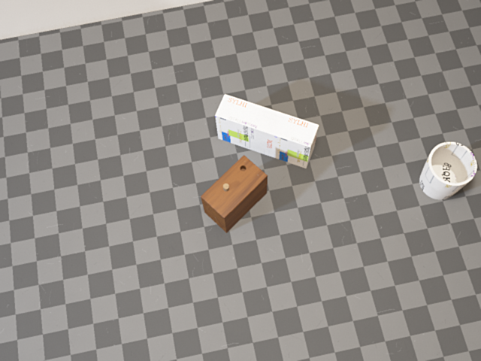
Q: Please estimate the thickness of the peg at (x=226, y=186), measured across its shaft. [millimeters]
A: 7
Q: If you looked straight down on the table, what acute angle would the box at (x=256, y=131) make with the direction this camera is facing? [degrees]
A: 65
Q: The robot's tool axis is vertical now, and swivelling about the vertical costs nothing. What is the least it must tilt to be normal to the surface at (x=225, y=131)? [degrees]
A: 90
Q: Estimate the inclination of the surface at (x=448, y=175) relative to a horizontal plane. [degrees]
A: 0
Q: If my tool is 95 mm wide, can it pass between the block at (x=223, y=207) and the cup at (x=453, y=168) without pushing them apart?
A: Yes.
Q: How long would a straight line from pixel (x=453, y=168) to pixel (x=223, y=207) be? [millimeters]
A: 300
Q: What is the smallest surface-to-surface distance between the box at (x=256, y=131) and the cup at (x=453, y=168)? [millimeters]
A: 136
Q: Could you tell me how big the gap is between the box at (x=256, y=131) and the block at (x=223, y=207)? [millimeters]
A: 34
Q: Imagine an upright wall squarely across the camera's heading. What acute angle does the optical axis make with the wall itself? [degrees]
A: 22
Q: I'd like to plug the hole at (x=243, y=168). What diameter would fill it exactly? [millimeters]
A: 7
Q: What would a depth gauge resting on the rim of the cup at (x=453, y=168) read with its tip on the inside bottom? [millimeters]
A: 55
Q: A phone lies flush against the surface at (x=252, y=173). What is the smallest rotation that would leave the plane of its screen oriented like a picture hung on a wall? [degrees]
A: 90
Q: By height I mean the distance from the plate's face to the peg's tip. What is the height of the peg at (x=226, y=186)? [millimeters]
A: 8
